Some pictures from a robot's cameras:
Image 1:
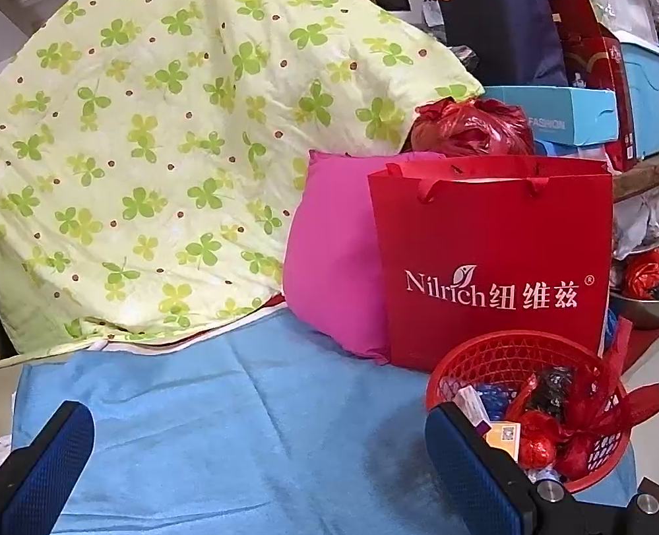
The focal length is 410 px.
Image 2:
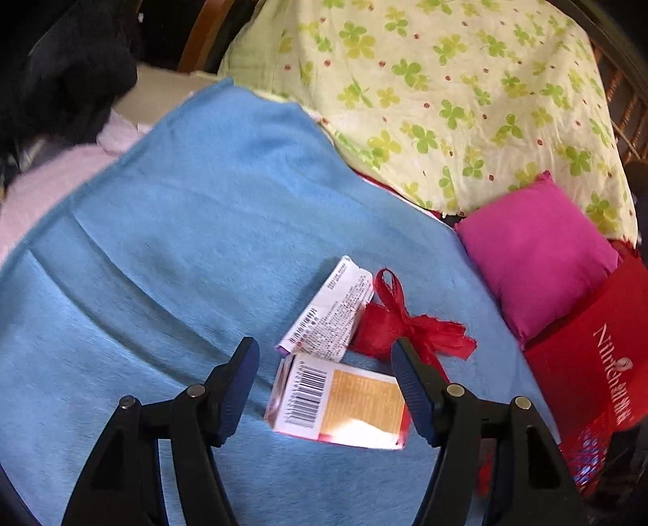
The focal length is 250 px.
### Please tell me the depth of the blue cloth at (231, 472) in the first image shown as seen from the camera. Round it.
about 20 in

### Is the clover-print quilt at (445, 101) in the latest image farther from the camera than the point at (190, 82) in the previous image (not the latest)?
no

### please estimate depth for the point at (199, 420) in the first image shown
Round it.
about 24 in

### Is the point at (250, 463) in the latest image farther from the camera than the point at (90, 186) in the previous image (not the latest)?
no

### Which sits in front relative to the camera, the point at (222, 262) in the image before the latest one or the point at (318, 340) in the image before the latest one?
the point at (318, 340) in the image before the latest one

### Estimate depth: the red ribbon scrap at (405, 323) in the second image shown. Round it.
about 8 in

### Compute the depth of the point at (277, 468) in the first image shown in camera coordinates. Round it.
about 19 in

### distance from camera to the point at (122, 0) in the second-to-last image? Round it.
about 36 in

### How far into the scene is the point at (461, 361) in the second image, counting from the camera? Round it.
about 10 in

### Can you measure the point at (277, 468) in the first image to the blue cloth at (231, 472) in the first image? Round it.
about 3 in

